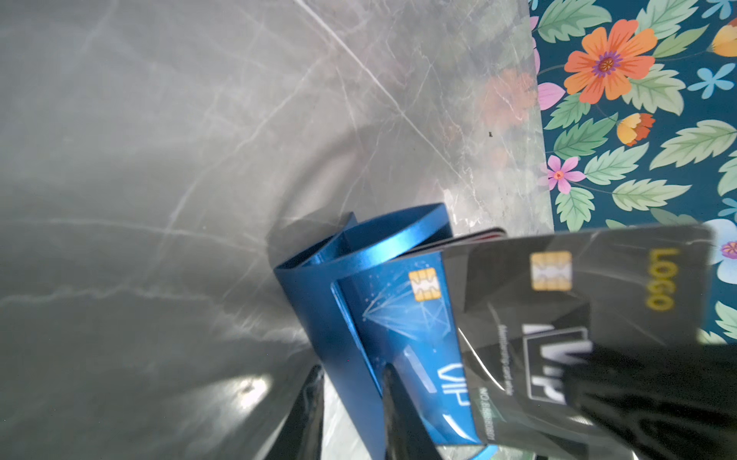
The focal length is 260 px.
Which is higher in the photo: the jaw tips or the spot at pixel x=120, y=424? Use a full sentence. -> The jaw tips are higher in the photo.
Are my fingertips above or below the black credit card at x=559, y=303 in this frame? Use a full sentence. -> In the frame, the fingertips are below the black credit card at x=559, y=303.
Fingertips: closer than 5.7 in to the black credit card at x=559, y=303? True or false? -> True.
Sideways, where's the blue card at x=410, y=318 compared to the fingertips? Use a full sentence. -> Centering the tool tip on the blue card at x=410, y=318 calls for a sideways translation of 16 mm to the right.
